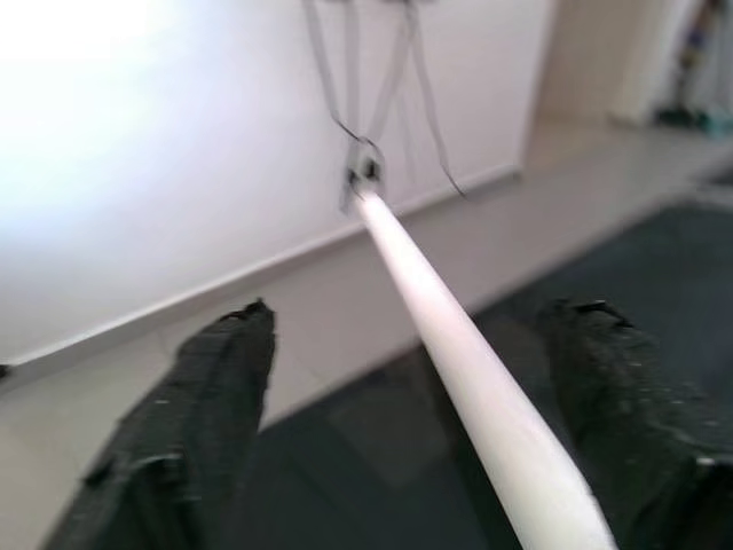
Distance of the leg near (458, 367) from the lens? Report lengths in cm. Roughly 22.6cm.
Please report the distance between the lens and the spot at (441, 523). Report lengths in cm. The spot at (441, 523) sits about 18.6cm away.
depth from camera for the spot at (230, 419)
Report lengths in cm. That's 7.5cm.
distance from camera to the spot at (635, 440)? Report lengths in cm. Around 6.7cm.
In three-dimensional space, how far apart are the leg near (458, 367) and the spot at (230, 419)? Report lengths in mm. Approximately 167mm.
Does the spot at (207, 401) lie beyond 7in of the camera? no
